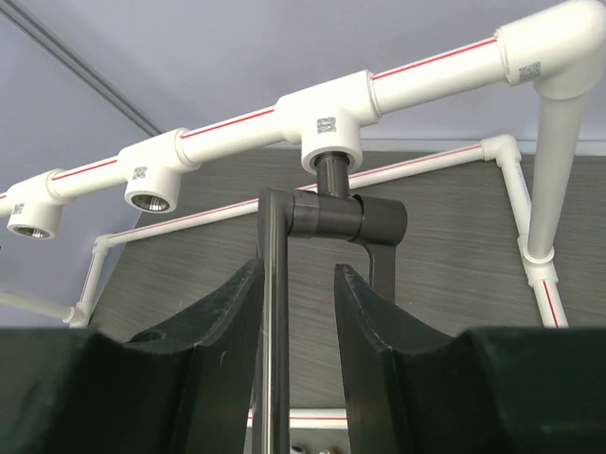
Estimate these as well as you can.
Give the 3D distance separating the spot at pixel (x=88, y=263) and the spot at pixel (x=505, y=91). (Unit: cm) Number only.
92.3

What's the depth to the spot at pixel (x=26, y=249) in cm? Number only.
76.3

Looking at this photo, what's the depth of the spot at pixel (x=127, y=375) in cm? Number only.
4.1

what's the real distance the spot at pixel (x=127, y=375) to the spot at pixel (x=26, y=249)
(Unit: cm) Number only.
91.3

